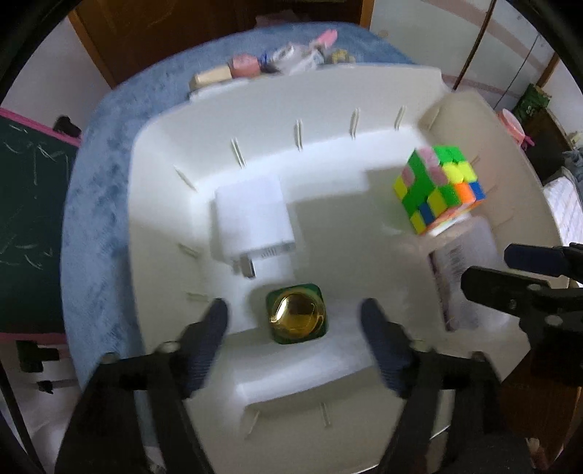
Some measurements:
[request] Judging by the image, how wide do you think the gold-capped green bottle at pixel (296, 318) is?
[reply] 3.3 centimeters
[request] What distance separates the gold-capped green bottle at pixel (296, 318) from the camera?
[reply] 12.2 centimeters
